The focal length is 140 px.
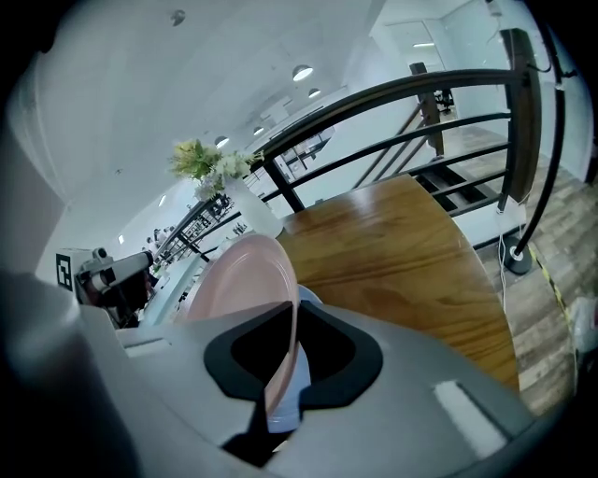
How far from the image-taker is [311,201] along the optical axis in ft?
8.055

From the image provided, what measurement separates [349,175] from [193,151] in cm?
211.3

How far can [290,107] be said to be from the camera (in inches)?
190.37

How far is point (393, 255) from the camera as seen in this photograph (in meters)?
0.229

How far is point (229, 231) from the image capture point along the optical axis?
5.006 meters

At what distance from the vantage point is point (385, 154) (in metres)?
1.648

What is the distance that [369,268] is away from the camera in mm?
240

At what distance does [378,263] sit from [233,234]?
219.34 inches

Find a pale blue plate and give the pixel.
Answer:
[301, 369]

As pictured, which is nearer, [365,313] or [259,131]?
[365,313]

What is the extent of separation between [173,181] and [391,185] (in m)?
5.609

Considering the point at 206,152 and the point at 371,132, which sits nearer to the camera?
the point at 206,152

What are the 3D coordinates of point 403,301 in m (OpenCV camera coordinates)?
(0.154, 0.100, 0.170)

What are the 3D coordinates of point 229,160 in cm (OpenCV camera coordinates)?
(-19.3, -20.4, 34.0)

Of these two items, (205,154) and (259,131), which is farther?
(259,131)

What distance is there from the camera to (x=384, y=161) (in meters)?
1.706

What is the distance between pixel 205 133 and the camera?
3.679m
